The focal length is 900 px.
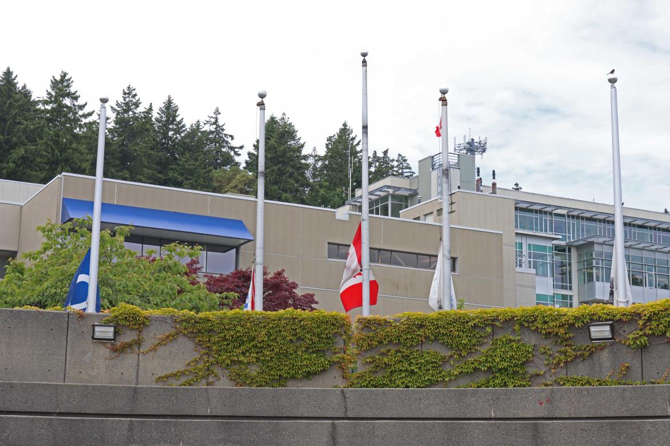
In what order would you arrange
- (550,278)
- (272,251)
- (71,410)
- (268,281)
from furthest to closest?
(550,278) > (272,251) > (268,281) > (71,410)

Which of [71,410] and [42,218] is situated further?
[42,218]

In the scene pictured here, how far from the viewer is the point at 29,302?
2211 centimetres

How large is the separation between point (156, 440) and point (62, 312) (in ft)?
8.64

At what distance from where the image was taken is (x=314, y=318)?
601 inches

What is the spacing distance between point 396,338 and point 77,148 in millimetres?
61643

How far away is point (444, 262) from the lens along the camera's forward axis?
2130 cm

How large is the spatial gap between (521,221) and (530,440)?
59.5m

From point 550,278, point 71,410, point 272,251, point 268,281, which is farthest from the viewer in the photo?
point 550,278

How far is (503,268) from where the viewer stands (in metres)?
52.4

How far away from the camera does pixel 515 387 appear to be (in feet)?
47.2

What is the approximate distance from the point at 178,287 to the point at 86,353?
11.3m

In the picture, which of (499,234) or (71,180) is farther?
(499,234)

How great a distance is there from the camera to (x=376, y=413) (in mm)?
14156

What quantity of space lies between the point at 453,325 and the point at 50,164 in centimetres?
6173

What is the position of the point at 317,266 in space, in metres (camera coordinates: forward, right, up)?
(43.03, -0.84, -2.11)

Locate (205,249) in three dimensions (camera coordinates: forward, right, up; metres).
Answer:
(40.69, -5.87, -1.21)

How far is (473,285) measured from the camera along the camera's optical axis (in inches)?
1866

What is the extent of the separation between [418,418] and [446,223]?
8.15 metres

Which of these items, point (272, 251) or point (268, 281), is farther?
point (272, 251)

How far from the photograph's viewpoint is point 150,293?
2327cm

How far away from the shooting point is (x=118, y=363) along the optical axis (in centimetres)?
1449

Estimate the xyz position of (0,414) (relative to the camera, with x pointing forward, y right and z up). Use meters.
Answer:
(13.55, -5.07, -2.90)
